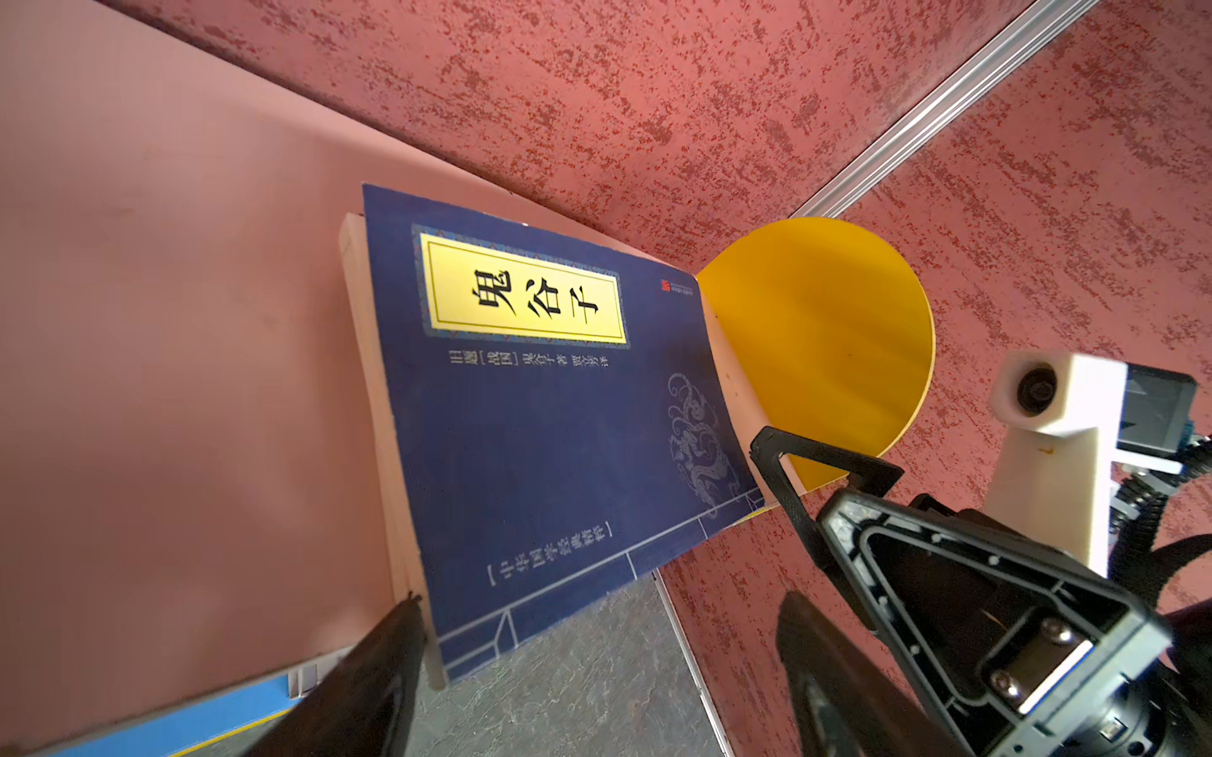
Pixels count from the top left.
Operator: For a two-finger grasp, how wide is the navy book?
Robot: ~13.0 centimeters
